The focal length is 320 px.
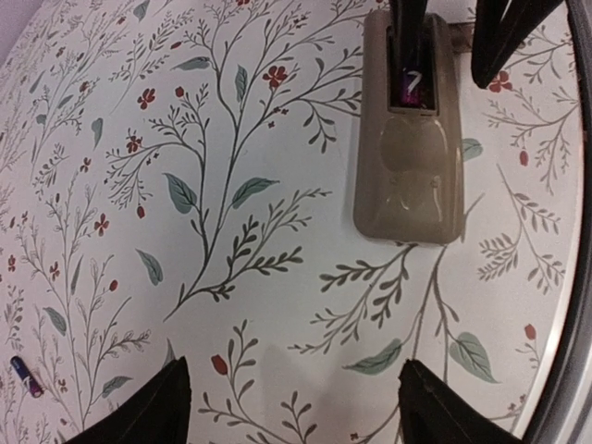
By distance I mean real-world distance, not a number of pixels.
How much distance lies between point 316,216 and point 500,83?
132mm

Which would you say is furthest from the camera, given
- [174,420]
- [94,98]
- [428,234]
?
[94,98]

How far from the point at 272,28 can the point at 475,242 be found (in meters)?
0.178

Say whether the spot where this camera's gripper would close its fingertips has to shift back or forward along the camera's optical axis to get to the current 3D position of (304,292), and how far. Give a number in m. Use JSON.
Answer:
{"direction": "forward", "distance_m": 0.052}

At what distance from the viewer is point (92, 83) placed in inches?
8.67

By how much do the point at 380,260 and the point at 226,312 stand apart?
8.0 cm

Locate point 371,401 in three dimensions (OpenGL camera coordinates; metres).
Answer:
(0.036, -0.086, -0.127)

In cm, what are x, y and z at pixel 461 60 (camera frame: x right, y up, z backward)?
(9.7, 9.2, -15.0)

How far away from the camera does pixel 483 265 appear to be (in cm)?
12.9

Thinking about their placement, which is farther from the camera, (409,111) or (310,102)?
(310,102)

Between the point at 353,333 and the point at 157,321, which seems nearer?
the point at 353,333

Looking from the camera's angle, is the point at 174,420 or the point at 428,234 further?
the point at 428,234

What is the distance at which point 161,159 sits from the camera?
181mm

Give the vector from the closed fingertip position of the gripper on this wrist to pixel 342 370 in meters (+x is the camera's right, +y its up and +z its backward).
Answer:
(0.022, -0.019, -0.040)

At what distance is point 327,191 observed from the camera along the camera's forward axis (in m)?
0.153

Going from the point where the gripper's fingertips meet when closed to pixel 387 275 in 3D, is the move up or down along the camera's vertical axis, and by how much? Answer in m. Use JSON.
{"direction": "up", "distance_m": 0.026}

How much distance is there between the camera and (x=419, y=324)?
13.0 centimetres

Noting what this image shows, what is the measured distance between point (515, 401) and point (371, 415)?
7.4cm

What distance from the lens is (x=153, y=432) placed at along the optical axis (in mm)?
64

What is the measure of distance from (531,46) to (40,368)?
16.73 inches

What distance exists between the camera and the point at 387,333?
13.3 cm

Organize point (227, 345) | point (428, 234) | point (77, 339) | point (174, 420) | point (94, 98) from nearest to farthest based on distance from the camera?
point (174, 420)
point (428, 234)
point (227, 345)
point (77, 339)
point (94, 98)

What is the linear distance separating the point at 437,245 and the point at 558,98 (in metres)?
0.123

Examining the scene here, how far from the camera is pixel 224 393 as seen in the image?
14.3 centimetres

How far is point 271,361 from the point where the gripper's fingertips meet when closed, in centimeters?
5.2

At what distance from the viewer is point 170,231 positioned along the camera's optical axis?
0.553 feet

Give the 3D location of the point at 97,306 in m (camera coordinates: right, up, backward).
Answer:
(-0.127, -0.057, -0.172)
